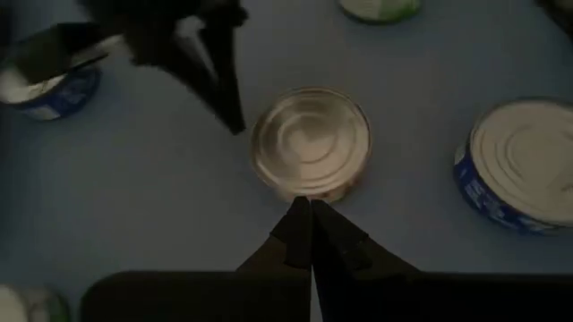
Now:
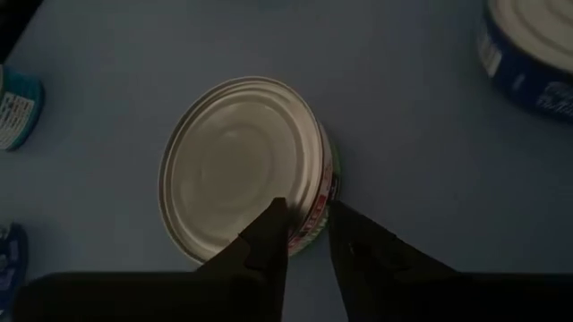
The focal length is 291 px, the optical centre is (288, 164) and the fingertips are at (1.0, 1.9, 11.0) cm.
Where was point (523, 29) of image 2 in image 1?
[480, 159]
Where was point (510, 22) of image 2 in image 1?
[474, 150]
